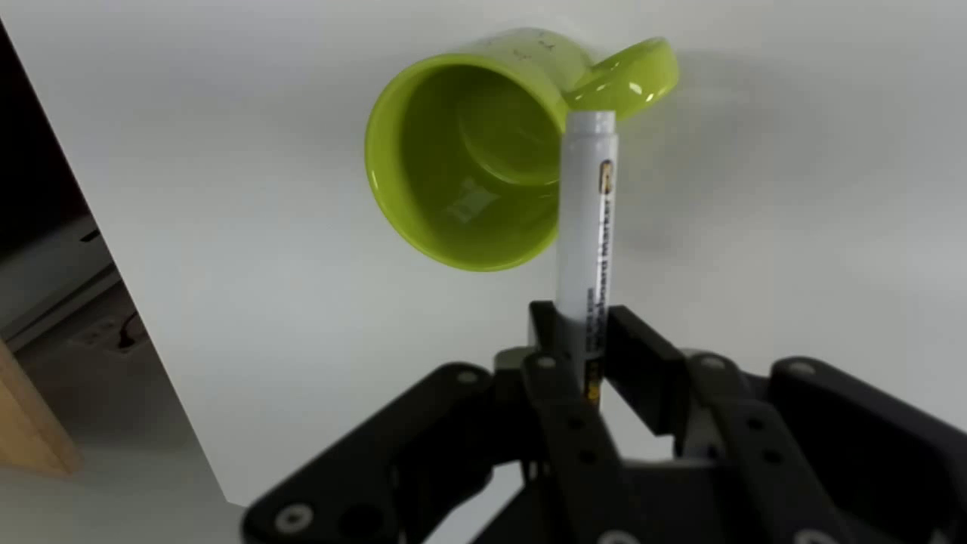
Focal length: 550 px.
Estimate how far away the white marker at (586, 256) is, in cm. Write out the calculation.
Real span ≈ 1.5 cm
Edges: (557, 255), (611, 258)
Span in the image = √((611 − 557)² + (258 − 255)²) = 54 px
Distance = focal length × real span / span in the image = 550 × 1.5 / 54 = 15.3 cm
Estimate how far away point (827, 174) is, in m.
0.256
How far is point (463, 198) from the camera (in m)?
0.272
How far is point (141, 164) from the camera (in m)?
0.399
